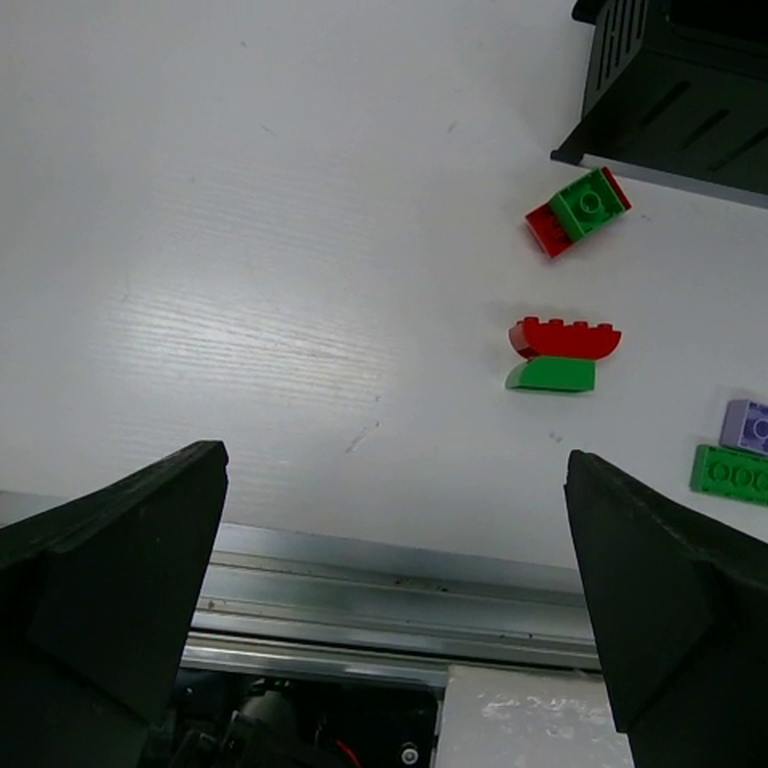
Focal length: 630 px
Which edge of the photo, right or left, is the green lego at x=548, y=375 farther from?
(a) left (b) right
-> (a) left
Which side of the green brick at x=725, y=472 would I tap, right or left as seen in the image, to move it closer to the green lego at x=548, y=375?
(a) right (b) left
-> (a) right
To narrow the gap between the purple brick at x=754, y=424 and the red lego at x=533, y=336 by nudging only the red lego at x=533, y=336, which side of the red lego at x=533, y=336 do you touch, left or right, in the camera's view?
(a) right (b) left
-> (b) left
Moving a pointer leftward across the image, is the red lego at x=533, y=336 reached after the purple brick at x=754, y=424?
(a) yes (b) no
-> (a) yes
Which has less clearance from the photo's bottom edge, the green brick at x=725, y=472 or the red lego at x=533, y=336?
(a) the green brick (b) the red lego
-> (a) the green brick
